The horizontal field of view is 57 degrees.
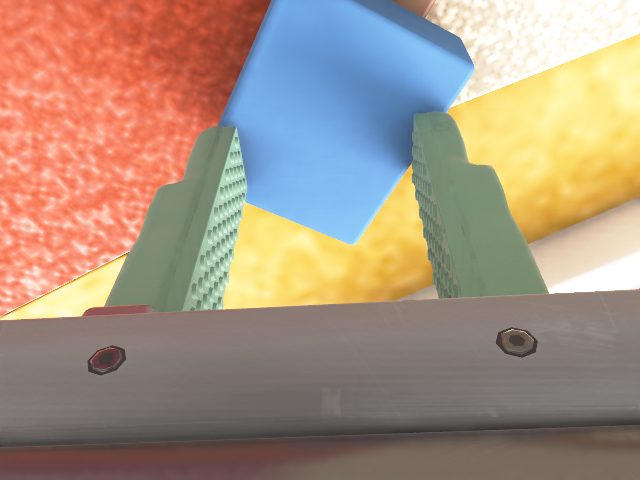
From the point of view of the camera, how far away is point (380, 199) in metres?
0.172

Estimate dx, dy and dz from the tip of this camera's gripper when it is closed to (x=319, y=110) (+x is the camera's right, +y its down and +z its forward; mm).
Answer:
(-2, -10, -7)

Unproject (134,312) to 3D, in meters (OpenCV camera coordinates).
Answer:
(-0.030, 0.012, 0.095)

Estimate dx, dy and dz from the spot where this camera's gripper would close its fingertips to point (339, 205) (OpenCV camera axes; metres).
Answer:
(0.004, 0.014, 0.011)

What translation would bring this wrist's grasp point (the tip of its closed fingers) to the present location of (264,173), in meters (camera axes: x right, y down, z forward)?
(-0.018, 0.005, 0.005)

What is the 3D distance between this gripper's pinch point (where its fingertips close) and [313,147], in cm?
0.4

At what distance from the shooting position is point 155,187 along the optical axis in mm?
206

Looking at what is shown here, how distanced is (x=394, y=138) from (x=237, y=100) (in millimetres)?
43

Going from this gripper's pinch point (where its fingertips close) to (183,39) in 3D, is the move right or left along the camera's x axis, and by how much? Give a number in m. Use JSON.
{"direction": "left", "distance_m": 0.043}

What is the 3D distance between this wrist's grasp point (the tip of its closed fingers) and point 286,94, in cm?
2.0

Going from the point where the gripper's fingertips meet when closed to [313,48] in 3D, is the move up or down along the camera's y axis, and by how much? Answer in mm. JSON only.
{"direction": "up", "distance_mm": 23}

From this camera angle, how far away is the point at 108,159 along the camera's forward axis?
19.9 cm

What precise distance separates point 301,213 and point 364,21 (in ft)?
0.192

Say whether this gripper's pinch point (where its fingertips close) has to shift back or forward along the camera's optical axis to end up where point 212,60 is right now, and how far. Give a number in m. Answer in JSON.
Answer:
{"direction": "forward", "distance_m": 0.019}

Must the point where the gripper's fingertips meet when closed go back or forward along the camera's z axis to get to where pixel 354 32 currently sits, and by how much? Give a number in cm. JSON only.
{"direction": "back", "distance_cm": 2.0}

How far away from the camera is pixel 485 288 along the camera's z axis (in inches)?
3.82

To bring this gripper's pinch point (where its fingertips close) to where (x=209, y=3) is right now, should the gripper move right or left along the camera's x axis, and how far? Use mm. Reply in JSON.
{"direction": "left", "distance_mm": 34}

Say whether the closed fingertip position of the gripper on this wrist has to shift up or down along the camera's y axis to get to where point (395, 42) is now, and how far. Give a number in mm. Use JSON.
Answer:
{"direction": "up", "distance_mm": 24}

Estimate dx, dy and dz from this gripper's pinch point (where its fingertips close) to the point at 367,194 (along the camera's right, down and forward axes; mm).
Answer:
(12, 11, 9)
